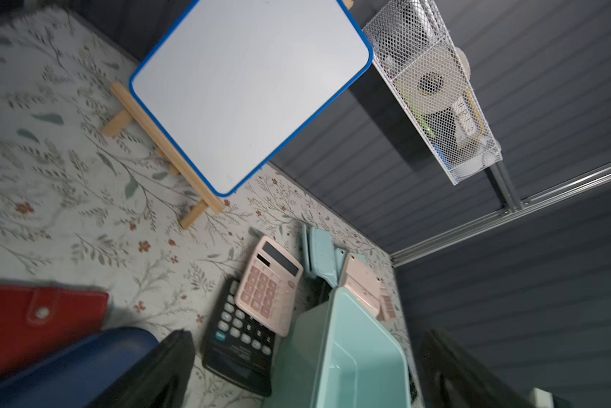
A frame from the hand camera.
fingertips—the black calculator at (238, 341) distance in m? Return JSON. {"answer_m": 0.326}
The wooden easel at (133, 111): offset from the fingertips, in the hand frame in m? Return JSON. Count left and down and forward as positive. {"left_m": 0.250, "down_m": -0.041, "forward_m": 0.311}
